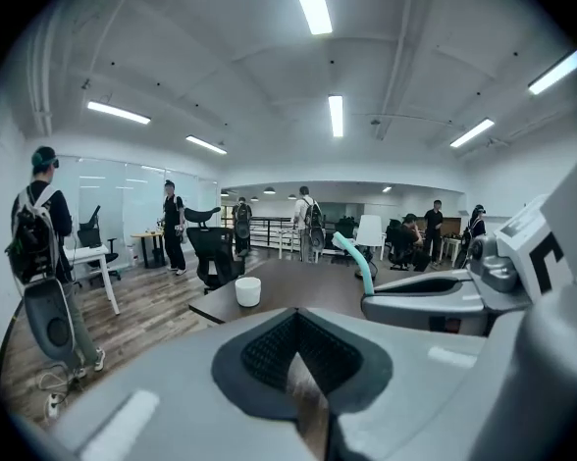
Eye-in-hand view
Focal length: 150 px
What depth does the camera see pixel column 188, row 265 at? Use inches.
109.1 inches.
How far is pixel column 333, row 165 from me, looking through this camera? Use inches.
That's 137.3 inches.
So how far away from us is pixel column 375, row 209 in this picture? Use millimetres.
It's about 4370 millimetres away.
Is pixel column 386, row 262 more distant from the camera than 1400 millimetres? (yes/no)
Yes
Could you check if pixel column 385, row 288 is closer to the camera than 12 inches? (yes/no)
Yes
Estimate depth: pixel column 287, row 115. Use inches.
Around 117.5 inches.
